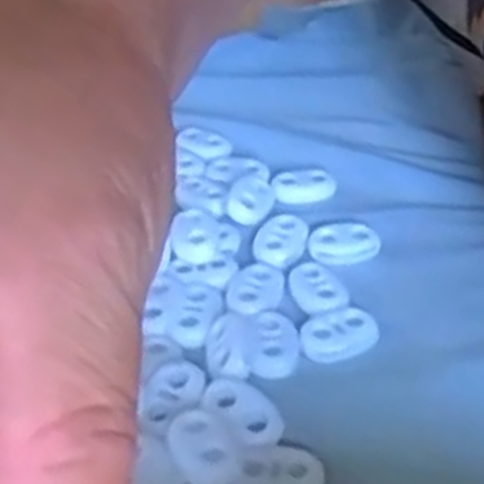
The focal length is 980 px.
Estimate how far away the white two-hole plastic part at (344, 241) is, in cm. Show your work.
Edges: (307, 245), (381, 244)
Physical size ≈ 2.3 cm
Apparent size = √((381 − 307)² + (245 − 244)²) = 74 px
Depth = focal length × physical size ÷ apparent size = 980 × 2.3 ÷ 74 = 30.5 cm
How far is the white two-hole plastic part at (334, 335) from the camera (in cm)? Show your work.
Edges: (300, 344), (378, 325)
Physical size ≈ 2.2 cm
Apparent size = √((378 − 300)² + (344 − 325)²) = 80 px
Depth = focal length × physical size ÷ apparent size = 980 × 2.2 ÷ 80 = 26.9 cm
